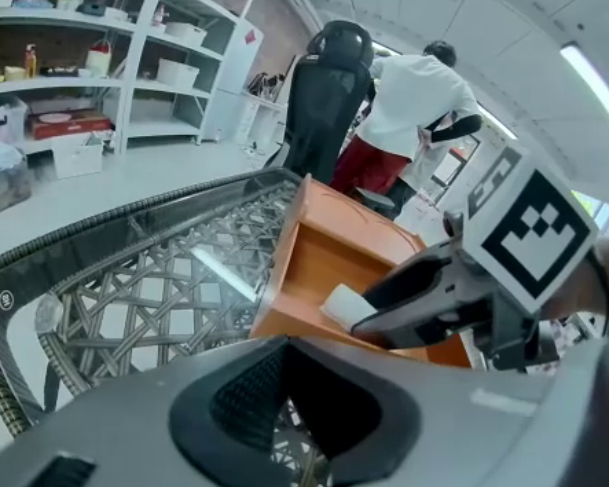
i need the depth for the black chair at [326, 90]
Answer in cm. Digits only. 65.3
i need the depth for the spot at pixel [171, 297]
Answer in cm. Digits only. 16.1
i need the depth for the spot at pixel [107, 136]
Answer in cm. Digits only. 106.5
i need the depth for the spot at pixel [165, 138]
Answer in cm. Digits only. 179.0
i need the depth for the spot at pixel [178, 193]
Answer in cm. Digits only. 24.8
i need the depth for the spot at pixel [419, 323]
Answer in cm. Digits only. 13.7
